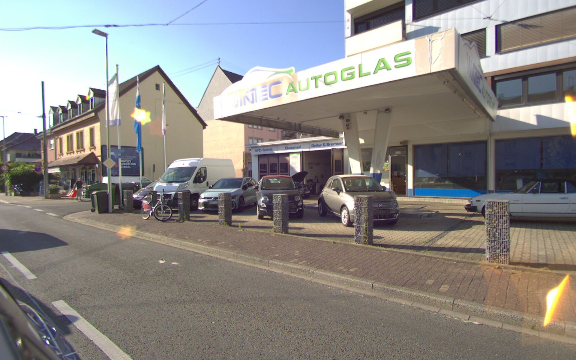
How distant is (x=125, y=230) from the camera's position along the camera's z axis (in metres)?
9.54

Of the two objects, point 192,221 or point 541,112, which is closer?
point 192,221

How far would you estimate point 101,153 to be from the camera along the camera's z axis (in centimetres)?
2731

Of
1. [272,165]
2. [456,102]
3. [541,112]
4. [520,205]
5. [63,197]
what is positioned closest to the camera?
[520,205]

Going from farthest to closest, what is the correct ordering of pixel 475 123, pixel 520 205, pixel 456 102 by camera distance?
pixel 475 123 → pixel 456 102 → pixel 520 205

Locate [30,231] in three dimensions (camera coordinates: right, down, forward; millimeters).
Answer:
(-8349, 1674, 9890)

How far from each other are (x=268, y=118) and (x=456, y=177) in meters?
9.97

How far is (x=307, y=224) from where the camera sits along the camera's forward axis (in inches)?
367

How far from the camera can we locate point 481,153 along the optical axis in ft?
47.5

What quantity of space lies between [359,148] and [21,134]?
7858 centimetres

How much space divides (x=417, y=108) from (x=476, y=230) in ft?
18.3

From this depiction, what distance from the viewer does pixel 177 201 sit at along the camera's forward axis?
10793 mm

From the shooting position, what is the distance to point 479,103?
9.55 m

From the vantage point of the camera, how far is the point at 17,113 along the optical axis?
2298 centimetres

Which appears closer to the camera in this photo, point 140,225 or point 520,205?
point 520,205

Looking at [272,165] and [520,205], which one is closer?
[520,205]

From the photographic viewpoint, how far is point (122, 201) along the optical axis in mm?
13866

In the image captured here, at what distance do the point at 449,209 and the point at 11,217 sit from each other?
19.5 meters

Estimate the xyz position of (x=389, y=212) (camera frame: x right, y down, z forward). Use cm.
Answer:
(291, 89, 823)

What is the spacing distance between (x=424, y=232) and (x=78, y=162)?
29.0 meters

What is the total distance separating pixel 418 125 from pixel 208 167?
35.9ft

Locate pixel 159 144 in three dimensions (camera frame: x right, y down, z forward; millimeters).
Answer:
(-13197, -3584, 31719)

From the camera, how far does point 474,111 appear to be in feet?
39.6
